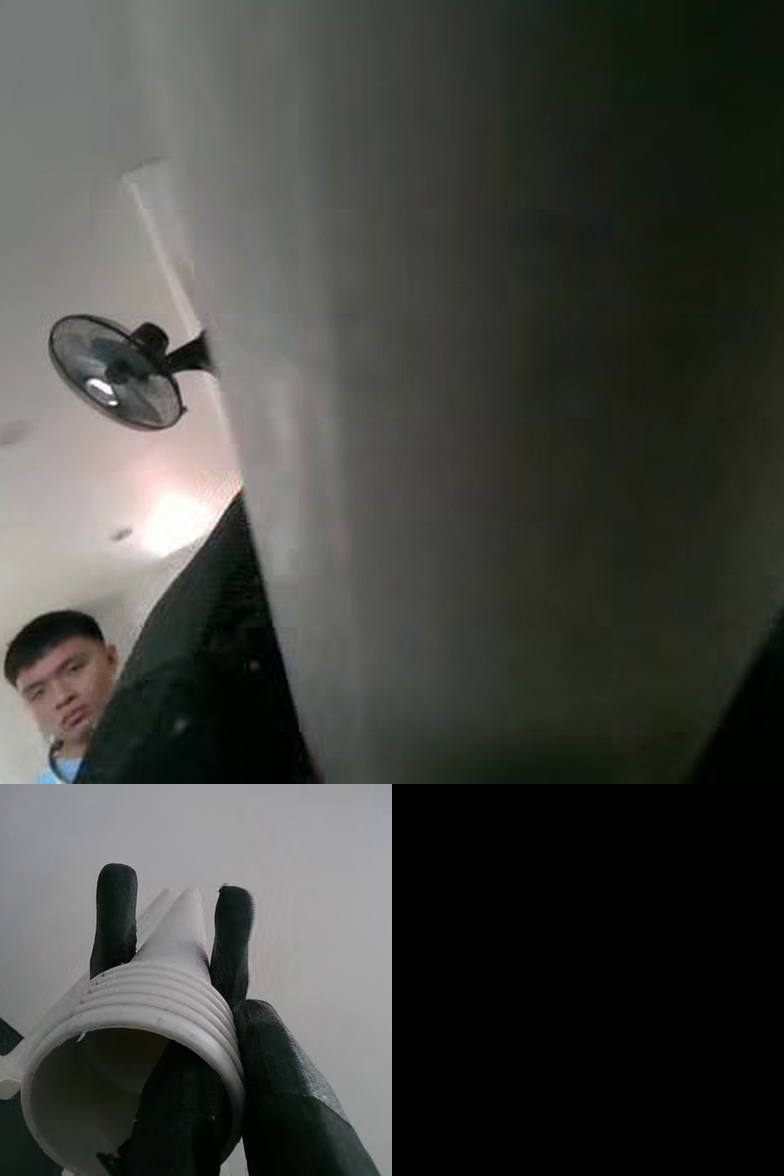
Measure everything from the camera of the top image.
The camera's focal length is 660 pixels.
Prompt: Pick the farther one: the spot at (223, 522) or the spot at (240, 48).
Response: spot at (223, 522)

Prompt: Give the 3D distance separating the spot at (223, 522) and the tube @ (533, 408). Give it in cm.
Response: 4.5

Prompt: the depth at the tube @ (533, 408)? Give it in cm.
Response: 4.9

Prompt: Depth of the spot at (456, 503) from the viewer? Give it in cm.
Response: 5.3

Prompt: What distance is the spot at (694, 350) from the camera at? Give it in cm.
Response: 4.7

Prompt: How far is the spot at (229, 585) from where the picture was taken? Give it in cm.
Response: 6.8

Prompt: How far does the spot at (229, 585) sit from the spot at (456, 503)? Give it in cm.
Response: 2.9

